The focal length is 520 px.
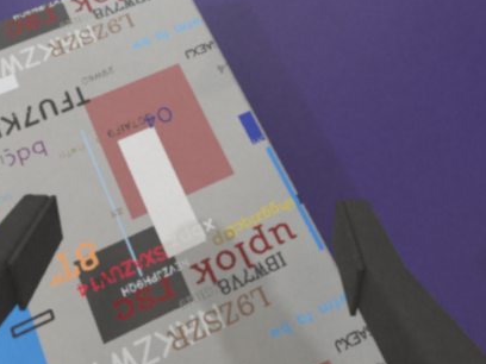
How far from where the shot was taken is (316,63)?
0.219m

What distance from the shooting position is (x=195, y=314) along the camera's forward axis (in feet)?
0.509

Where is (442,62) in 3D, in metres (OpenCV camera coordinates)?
(0.084, -0.051, 0.220)

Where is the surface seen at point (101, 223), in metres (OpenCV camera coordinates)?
(-0.044, 0.013, 0.163)

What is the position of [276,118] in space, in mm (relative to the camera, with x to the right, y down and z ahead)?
(14, -26, 211)

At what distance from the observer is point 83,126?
0.174 m

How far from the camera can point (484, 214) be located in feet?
0.652

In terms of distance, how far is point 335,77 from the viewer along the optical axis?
0.217 meters

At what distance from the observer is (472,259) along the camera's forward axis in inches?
7.61

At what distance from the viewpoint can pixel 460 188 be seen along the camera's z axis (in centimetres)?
20.2

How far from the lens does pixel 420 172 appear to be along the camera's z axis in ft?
0.669

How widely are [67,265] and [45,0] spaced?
5.13 inches

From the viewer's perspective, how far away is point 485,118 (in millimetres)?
212
